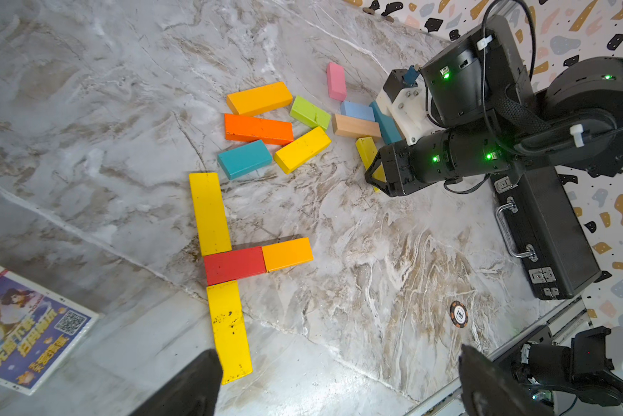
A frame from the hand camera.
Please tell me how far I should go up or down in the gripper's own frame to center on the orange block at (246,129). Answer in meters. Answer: It's 0.049 m up in the gripper's frame.
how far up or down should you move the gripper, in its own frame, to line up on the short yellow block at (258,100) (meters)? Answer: It's 0.079 m up in the gripper's frame.
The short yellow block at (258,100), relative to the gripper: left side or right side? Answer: Easy: left.
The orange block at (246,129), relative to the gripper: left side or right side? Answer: Easy: left.
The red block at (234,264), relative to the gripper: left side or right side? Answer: Easy: left.
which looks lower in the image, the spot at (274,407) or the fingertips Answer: In the image, the spot at (274,407) appears lower than the fingertips.
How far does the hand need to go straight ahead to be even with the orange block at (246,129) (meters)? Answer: Something like 0.274 m.
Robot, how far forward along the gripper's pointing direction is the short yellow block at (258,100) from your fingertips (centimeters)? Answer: That'd be 31.3 cm.
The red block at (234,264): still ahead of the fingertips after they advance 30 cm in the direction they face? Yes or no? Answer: no
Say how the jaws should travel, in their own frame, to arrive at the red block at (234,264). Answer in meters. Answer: Shift 0.115 m left, 0.069 m down and 0.155 m forward.
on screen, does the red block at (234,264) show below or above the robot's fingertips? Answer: In the picture, the red block at (234,264) is above the robot's fingertips.
